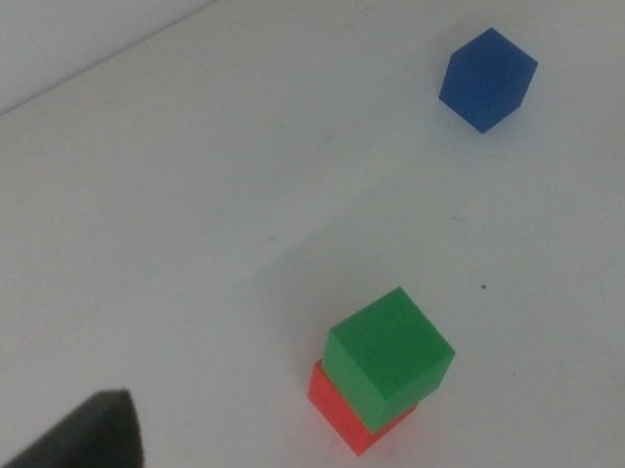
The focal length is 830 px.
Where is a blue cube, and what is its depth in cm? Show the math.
Location: (490, 66)
Edges: (459, 112), (514, 44)
Apparent size = sqrt((514 - 459)^2 + (112 - 44)^2) = 87 px
Real size ≈ 7.0 cm
Depth = focal length * real size / apparent size = 830 * 7.0 / 87 = 66.8 cm
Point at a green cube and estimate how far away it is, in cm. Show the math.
Location: (390, 353)
Edges: (354, 314), (418, 401)
Apparent size = sqrt((418 - 354)^2 + (401 - 314)^2) = 108 px
Real size ≈ 6.2 cm
Depth = focal length * real size / apparent size = 830 * 6.2 / 108 = 47.6 cm
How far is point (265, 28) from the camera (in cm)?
75.6
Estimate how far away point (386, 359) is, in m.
0.436
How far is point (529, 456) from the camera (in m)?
0.528
